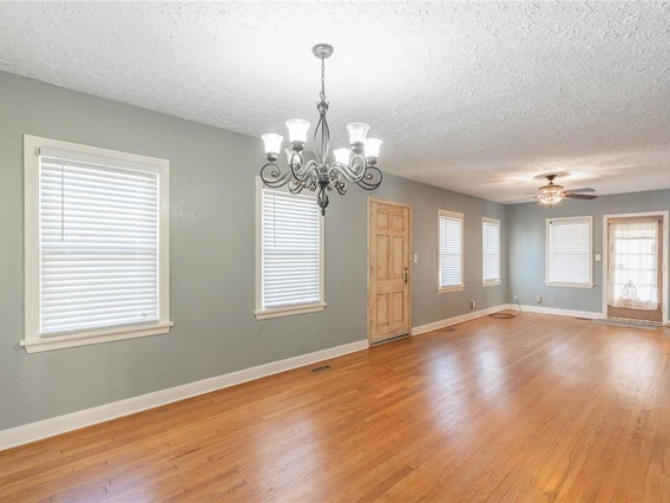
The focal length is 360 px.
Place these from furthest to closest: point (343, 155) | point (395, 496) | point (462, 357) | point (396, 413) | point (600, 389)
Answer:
point (462, 357) > point (600, 389) > point (396, 413) > point (343, 155) > point (395, 496)

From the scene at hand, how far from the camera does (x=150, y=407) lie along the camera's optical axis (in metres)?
3.16

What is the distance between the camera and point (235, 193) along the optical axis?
3769 millimetres

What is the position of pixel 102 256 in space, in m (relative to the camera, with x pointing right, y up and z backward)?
(-1.90, -0.04, -2.91)

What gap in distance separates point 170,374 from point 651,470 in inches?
145

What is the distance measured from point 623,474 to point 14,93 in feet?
15.8

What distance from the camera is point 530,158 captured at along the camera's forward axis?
4.69 meters

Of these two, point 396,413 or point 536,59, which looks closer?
point 536,59

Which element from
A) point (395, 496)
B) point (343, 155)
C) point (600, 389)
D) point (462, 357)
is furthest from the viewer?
point (462, 357)

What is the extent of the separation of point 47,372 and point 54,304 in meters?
0.51

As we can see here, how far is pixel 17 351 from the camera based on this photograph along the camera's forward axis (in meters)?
2.57

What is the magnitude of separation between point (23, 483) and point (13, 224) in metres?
1.69

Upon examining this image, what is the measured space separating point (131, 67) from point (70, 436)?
2732 millimetres

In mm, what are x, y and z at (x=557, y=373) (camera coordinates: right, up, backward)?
(2533, -1392, -4120)

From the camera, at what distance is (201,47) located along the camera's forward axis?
2.20m

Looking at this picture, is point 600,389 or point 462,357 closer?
point 600,389

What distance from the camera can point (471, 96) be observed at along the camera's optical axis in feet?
9.48

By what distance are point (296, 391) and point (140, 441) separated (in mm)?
1412

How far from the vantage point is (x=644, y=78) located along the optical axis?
2.57m

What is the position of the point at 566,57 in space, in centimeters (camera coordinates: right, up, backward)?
(148, 124, -231)

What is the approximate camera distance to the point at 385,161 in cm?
493

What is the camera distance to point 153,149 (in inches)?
127

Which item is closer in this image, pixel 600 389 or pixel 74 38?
pixel 74 38
